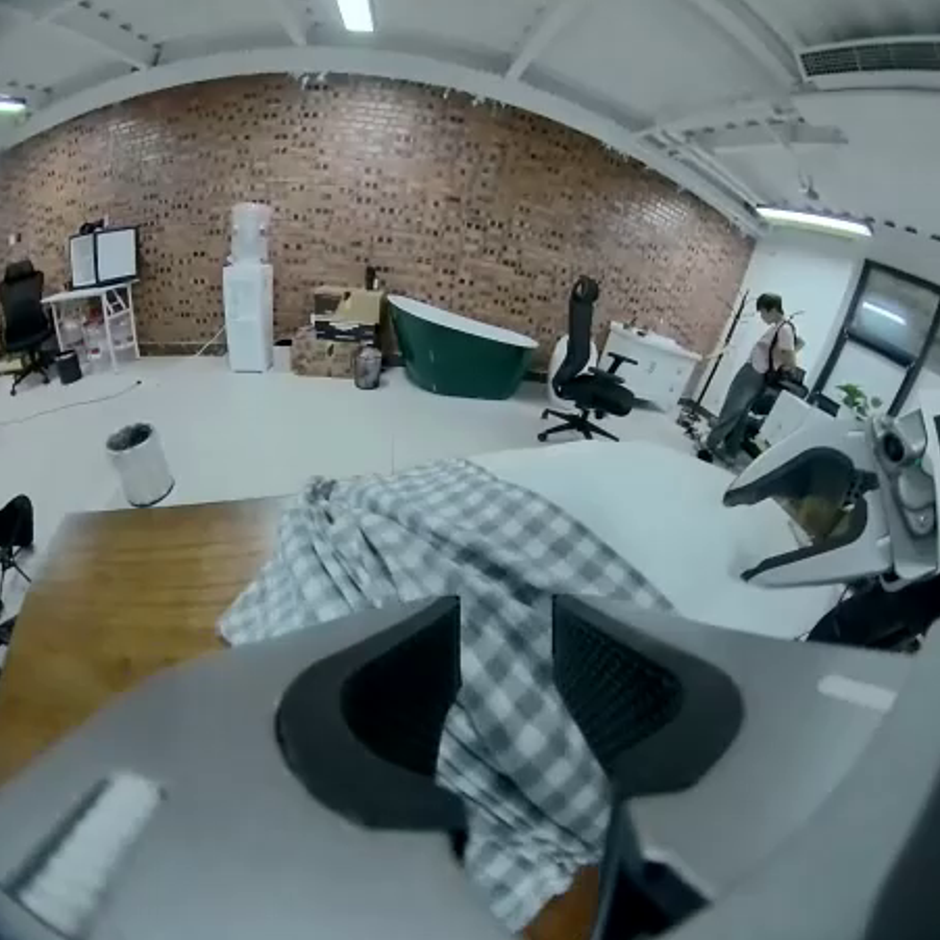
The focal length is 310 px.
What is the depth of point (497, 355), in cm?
248.6
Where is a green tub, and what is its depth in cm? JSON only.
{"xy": [455, 340], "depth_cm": 231.0}
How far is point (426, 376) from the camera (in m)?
2.521
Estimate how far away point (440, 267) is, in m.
2.574
